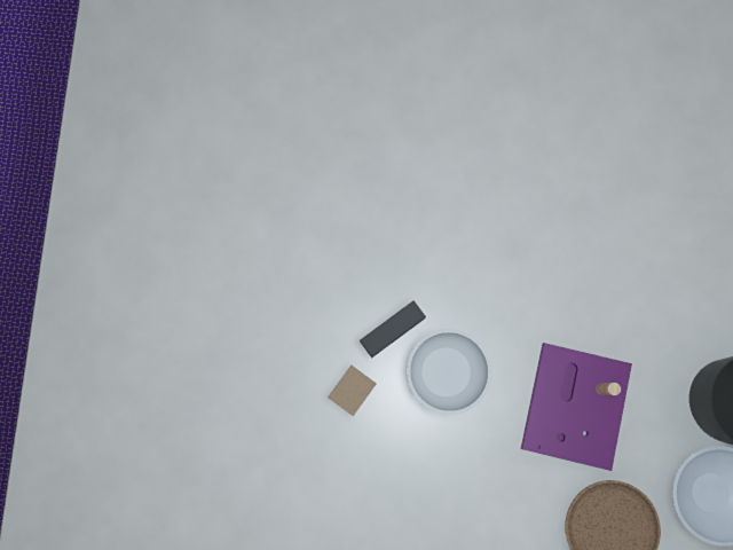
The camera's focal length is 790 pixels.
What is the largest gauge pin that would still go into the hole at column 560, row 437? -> roughly 11 millimetres
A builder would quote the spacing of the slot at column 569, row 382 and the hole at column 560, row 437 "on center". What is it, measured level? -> roughly 71 millimetres
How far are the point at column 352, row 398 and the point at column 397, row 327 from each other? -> roughly 108 millimetres
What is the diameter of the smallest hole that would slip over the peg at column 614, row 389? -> roughly 15 millimetres
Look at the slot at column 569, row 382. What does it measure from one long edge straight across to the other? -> roughly 16 millimetres
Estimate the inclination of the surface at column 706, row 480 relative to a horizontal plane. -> roughly 1 degree
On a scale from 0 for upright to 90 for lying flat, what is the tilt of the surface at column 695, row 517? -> roughly 52 degrees
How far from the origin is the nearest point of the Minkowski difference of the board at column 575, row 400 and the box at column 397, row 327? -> roughly 157 millimetres
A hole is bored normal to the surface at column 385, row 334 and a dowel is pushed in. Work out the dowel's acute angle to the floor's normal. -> roughly 0 degrees
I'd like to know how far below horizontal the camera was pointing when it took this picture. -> roughly 82 degrees
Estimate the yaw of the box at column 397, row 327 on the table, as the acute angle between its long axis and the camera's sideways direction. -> roughly 36 degrees
